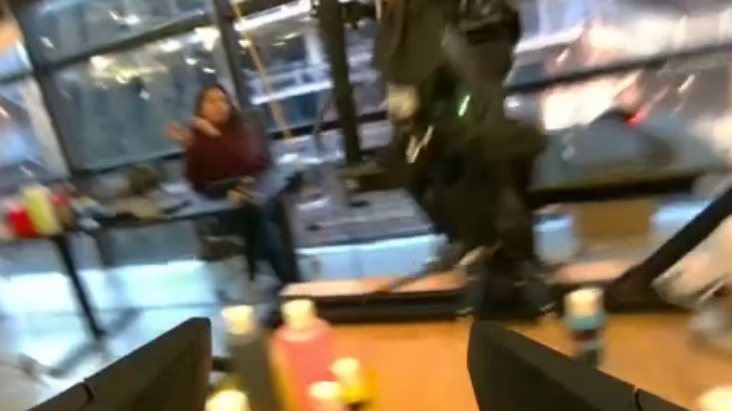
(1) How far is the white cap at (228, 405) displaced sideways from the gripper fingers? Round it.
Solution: left: 0.06 metres
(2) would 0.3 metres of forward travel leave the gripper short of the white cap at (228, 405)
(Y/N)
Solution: N
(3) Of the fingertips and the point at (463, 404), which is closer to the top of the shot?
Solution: the fingertips
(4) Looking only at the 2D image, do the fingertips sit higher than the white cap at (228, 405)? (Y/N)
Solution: Y
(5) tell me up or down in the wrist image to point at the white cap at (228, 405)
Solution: down
